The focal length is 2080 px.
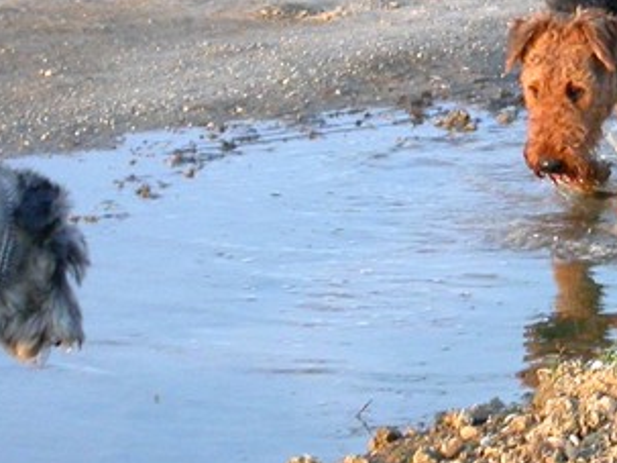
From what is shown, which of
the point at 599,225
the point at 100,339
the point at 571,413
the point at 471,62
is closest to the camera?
the point at 571,413

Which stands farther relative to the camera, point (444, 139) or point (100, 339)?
point (444, 139)

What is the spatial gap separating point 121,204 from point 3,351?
1814mm

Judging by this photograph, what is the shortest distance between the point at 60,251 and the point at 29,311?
198 mm

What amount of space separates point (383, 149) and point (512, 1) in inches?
105

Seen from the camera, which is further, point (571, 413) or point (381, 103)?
point (381, 103)

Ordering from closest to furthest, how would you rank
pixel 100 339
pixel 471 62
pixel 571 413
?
pixel 571 413
pixel 100 339
pixel 471 62

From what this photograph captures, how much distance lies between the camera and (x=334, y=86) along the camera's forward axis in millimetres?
9978

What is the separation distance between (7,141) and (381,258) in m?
2.12

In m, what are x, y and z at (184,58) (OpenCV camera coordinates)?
(-0.62, -0.87, 10.44)

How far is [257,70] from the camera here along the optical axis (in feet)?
33.4

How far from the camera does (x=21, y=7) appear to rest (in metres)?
11.4

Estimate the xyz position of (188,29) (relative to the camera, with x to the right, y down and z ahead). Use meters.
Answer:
(-0.64, -1.07, 11.00)

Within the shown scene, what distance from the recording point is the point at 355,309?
7345 mm

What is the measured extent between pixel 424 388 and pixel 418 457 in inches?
38.8

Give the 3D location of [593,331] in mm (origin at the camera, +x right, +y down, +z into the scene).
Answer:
(994, 348, 7313)

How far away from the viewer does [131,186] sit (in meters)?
8.56

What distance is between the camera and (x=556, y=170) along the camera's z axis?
7.72 metres

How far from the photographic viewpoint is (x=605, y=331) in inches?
288

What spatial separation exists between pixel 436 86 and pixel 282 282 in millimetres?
2707

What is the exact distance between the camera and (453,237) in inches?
319

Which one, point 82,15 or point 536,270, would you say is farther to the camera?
point 82,15

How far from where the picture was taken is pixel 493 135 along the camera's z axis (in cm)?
932
